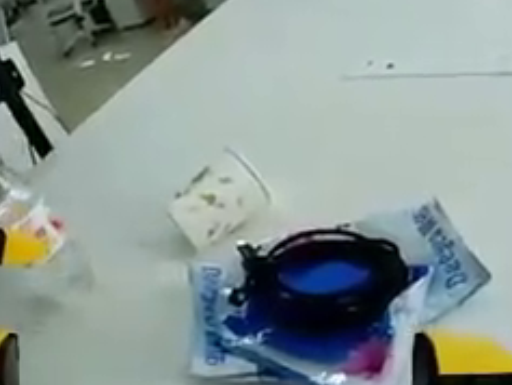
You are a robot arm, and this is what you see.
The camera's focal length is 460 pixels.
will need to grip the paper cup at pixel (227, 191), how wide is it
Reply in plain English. Side to side, the width of the paper cup at pixel (227, 191) is about 3.3 in.
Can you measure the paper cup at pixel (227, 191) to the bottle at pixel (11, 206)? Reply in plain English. The estimated distance from the bottle at pixel (11, 206) to the paper cup at pixel (227, 191) is 7.4 in.
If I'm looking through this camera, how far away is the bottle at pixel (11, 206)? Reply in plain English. The camera depth at the bottle at pixel (11, 206) is 14.1 in.
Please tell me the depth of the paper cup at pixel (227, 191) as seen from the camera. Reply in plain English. In this image, the depth of the paper cup at pixel (227, 191) is roughly 15.6 in.
